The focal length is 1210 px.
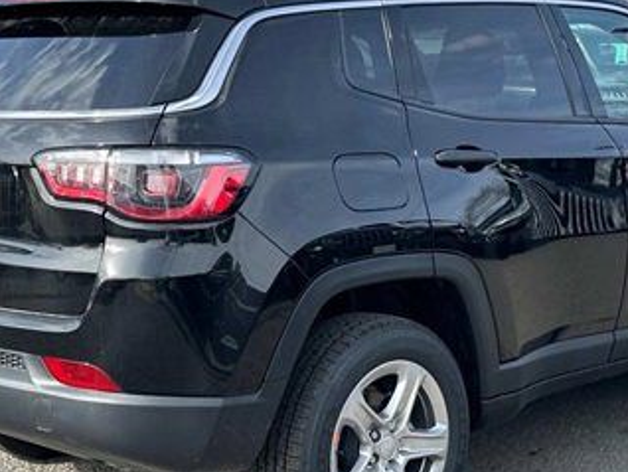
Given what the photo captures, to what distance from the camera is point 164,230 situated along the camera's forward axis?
10.8 ft

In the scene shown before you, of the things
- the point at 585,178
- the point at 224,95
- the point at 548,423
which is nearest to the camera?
the point at 224,95

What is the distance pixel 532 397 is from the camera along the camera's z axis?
425 centimetres

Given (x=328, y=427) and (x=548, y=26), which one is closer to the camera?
(x=328, y=427)

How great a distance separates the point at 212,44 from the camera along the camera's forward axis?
3.53m

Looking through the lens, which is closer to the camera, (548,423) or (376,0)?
(376,0)

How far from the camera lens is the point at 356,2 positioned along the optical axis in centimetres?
392

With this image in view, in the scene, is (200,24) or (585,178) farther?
(585,178)

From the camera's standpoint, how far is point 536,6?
451cm

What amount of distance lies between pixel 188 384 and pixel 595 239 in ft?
5.62

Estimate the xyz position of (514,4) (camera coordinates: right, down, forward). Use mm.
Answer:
(746, -860, 4454)

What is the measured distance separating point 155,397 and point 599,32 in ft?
7.91

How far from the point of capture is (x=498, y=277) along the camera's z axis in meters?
3.99

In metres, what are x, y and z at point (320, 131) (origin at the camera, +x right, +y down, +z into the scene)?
(0.02, -0.31, 3.60)

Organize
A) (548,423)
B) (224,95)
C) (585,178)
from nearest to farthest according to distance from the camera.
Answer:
(224,95), (585,178), (548,423)

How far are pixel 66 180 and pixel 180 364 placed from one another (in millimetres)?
610

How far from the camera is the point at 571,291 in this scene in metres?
4.27

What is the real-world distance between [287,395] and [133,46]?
44.9 inches

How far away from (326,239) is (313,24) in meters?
0.72

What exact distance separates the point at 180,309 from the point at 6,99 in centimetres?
96

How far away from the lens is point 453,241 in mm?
3839

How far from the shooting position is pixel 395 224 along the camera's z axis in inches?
145

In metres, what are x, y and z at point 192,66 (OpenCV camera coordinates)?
(-0.35, -0.49, 3.48)
